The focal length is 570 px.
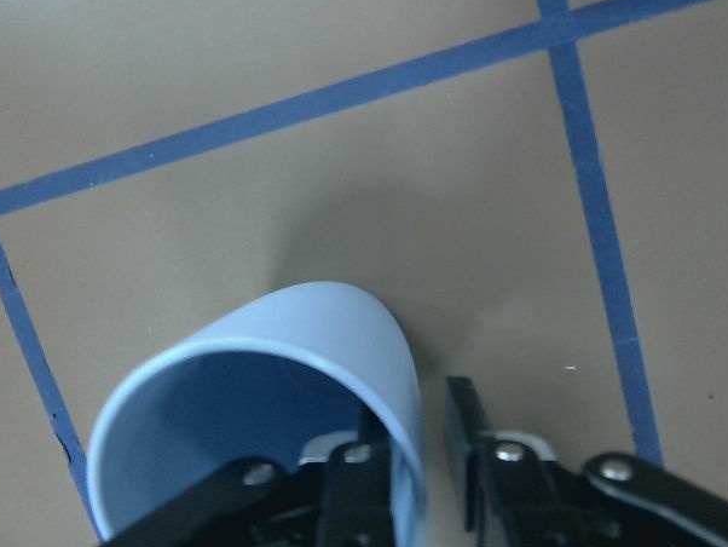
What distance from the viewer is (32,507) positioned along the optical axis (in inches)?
10.32

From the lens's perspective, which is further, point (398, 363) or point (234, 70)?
point (234, 70)

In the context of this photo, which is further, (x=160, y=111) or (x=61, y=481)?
(x=61, y=481)

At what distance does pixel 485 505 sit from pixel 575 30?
0.161 m

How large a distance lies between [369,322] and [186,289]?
8.8 centimetres

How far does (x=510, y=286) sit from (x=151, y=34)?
0.540ft

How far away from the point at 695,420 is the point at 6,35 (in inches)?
12.00

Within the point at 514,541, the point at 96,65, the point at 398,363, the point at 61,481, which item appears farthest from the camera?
the point at 61,481

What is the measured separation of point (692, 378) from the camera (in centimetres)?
21.3

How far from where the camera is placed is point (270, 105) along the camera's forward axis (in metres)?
0.212

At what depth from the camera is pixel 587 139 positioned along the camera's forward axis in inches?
7.90

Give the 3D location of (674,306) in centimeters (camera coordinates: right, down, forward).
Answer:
(11.6, 1.2, 20.8)

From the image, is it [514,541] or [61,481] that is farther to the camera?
[61,481]

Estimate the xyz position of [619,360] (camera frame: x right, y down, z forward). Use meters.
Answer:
(0.098, 0.033, 0.215)

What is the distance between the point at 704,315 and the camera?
207 mm

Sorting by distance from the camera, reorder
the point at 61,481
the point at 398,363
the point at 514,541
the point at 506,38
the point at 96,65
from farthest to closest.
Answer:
the point at 61,481, the point at 96,65, the point at 506,38, the point at 398,363, the point at 514,541

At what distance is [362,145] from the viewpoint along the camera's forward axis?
211 mm

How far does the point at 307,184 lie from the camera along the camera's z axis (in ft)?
0.711

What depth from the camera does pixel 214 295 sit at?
231 millimetres

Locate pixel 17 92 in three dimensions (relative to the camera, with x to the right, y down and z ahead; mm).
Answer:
(-135, -71, 224)

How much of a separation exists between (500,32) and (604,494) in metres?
0.153

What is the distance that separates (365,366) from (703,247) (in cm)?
14.1

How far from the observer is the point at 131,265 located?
0.233 meters
